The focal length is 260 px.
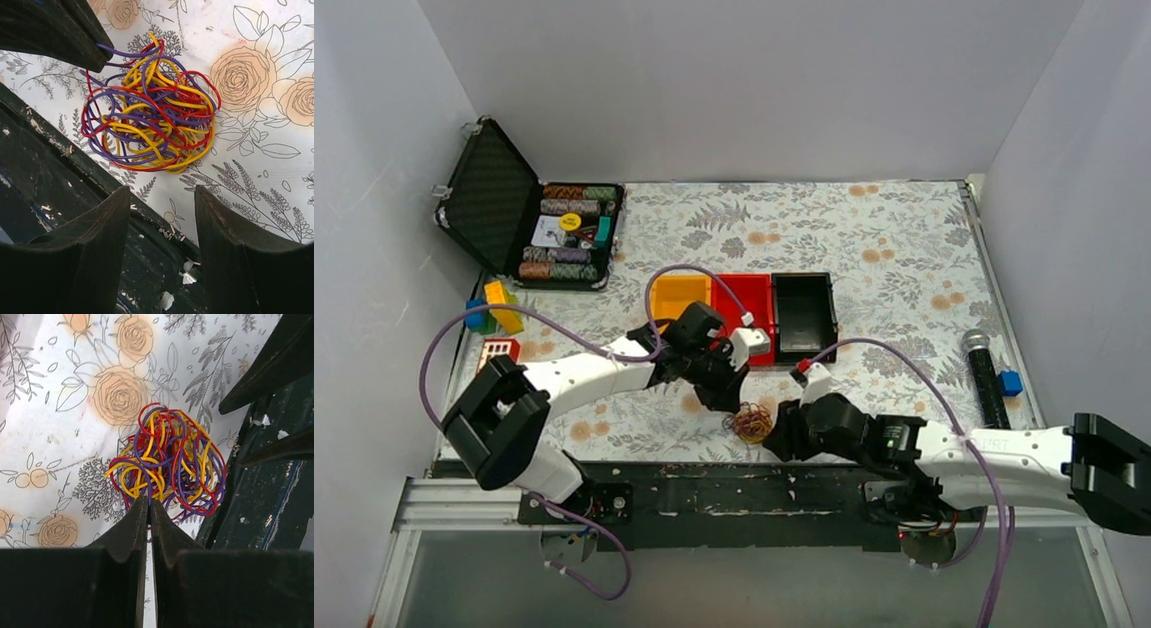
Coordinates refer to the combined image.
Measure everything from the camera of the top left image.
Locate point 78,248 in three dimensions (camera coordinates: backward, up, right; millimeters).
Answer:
(-64, -23, -20)

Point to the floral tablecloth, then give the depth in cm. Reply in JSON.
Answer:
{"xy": [282, 189], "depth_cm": 14.7}

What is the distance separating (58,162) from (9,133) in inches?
3.34

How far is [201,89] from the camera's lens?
0.167m

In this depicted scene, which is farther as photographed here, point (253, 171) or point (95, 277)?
point (253, 171)

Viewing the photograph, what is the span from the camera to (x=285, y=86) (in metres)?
0.143

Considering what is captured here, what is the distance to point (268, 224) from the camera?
15.2 centimetres

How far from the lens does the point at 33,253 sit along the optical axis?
4.2 centimetres

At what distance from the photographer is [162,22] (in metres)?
0.179

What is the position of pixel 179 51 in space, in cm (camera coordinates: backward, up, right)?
(-17.4, 7.2, 1.5)

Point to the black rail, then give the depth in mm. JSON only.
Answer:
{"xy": [27, 189], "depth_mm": 271}

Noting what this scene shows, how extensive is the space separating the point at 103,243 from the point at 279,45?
0.139m

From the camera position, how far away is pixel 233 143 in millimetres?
160

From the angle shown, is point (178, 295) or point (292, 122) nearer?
point (292, 122)

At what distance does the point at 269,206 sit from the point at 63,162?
186 mm

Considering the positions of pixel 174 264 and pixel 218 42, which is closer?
pixel 218 42

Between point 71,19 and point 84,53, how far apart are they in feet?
0.055

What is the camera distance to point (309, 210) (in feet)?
0.460

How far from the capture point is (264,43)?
5.79 inches
